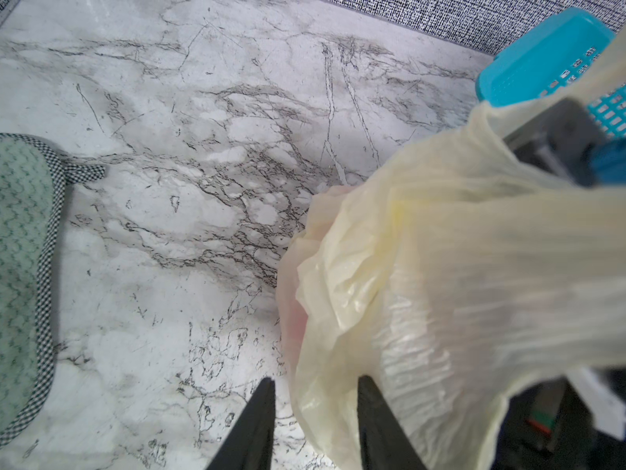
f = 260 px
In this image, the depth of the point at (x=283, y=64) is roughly 324 mm.
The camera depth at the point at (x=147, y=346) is 200 mm.
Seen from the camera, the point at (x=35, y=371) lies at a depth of 176 mm.
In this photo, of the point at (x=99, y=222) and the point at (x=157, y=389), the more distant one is the point at (x=99, y=222).
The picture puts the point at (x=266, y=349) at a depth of 217 mm.
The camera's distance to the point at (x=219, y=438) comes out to 190 mm.
